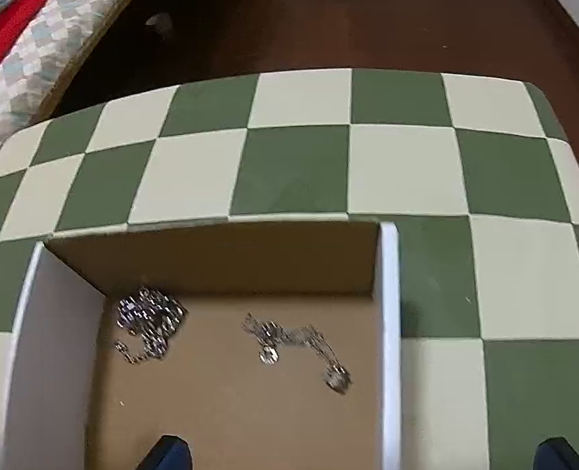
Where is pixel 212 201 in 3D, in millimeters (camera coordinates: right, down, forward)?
(-52, -23, 277)

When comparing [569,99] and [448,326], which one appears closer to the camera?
[448,326]

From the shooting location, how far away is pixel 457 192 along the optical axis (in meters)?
0.254

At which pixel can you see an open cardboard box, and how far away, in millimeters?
(231,409), 204 millimeters

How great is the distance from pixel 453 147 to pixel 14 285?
350 millimetres

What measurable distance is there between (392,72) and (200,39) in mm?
1113

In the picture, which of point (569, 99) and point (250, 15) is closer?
point (569, 99)

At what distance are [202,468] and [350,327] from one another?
0.113 metres

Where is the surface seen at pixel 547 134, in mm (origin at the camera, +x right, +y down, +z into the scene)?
(197, -91, 275)

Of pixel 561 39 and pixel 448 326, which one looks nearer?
pixel 448 326

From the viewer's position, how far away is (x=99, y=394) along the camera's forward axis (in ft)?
0.719

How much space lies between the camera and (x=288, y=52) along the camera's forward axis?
3.643ft

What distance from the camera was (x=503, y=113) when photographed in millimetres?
291

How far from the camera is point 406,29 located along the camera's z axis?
112.3 centimetres

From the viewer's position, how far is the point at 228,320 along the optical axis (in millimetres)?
230

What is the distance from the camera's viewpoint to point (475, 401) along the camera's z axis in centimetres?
18.6

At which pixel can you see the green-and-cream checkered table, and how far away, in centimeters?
[298, 162], 28.4 centimeters

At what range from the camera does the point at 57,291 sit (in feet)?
0.669

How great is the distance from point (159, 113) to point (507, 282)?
303 mm

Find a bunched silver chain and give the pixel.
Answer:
(150, 317)
